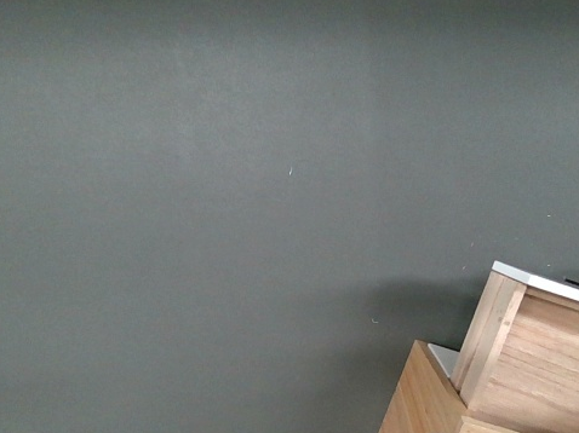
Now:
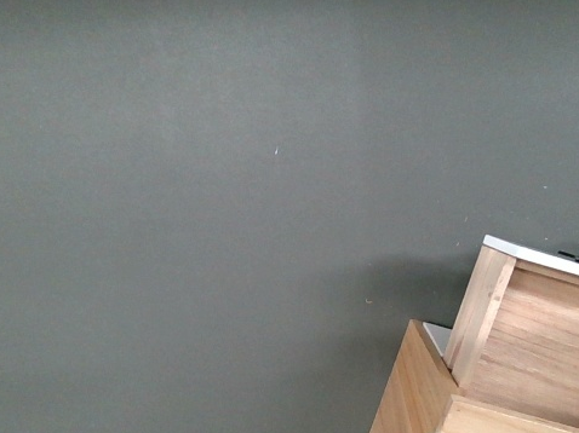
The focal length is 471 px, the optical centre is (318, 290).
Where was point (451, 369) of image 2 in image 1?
[459, 390]
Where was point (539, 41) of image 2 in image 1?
[547, 77]
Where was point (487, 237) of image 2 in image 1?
[496, 263]
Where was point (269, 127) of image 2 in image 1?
[284, 148]
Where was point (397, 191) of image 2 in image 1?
[407, 215]
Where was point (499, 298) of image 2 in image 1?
[509, 323]
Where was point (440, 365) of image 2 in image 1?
[447, 386]
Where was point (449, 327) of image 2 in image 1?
[456, 349]
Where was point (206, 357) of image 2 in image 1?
[212, 371]
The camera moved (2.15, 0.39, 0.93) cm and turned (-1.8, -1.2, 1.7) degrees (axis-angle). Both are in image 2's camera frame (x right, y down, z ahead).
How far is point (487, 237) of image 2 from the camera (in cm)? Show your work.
In image 1: (496, 263)
Lens distortion: small
With the camera's turn undone = (496, 263) rotated by (1.8, 1.2, -1.7) degrees = (507, 242)
Shift in x = 507 - 487 = 20 px
Pixels from centre = 507 - 318 = 189 px
Depth = (focal length × move right - pixels from centre × move ahead) / shift = (471 × 2.15 - 189 × 0.93) / 20 = (1012.65 - 175.77) / 20 = 836.88 / 20 = 41.8 cm
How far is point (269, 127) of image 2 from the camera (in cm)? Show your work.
In image 1: (284, 148)
Lens distortion: small
With the camera's turn undone = (284, 148) rotated by (1.8, 1.2, -1.7) degrees = (289, 133)
Shift in x = 289 - 269 = 20 px
Pixels from centre = 289 - 318 = -29 px
Depth = (focal length × move right - pixels from centre × move ahead) / shift = (471 × 2.15 - (-29) × 0.93) / 20 = (1012.65 - (-26.97)) / 20 = 1039.62 / 20 = 52.0 cm
